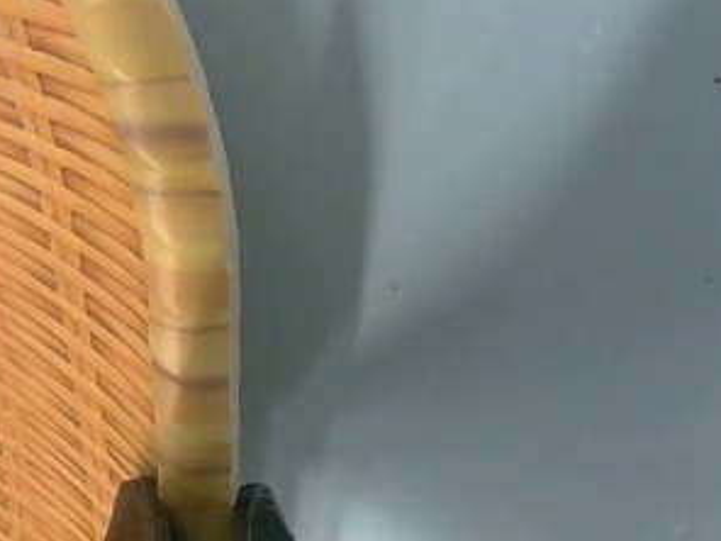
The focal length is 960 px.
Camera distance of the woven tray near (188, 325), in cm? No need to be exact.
About 12 cm.
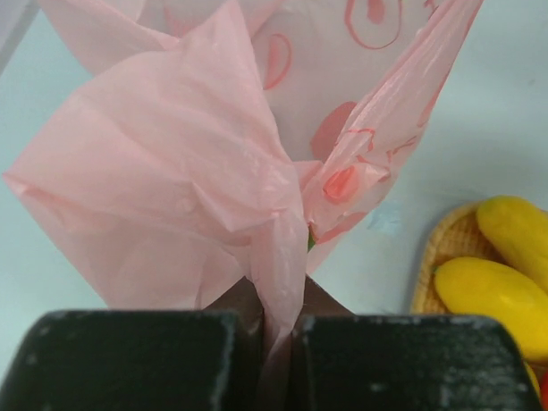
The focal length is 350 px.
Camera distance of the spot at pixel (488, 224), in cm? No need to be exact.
About 28 cm.
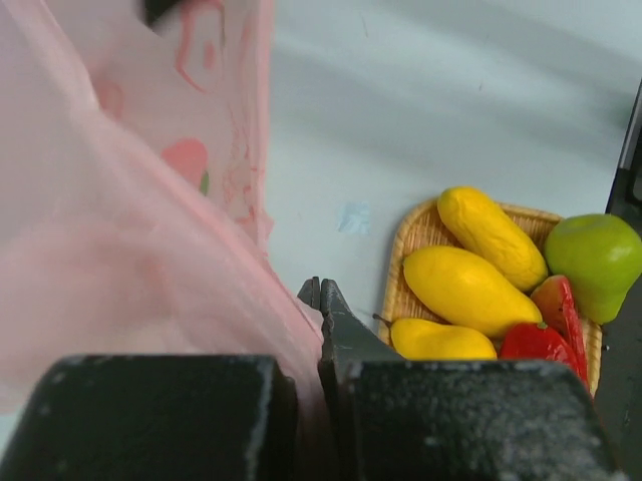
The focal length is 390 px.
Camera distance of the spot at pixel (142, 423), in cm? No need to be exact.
About 3 cm.
